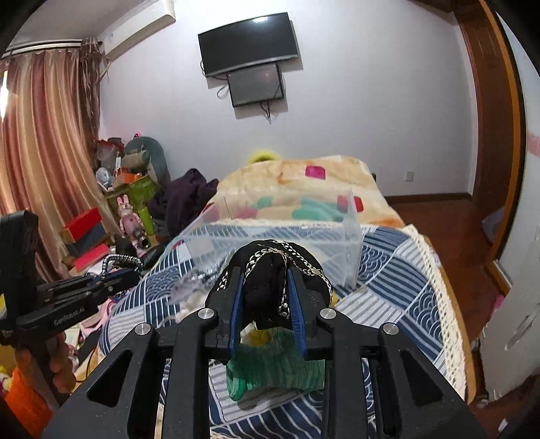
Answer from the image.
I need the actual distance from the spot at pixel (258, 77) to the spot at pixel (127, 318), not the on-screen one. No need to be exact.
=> 1573 millimeters.
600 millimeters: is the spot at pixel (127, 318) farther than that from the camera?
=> Nope.
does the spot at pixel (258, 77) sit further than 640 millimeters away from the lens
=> Yep.
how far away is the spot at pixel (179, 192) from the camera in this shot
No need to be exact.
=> 861 millimeters.
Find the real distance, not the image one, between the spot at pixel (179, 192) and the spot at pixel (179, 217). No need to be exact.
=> 119 millimeters.
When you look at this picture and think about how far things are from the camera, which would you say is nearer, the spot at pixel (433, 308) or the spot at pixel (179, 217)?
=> The spot at pixel (433, 308).
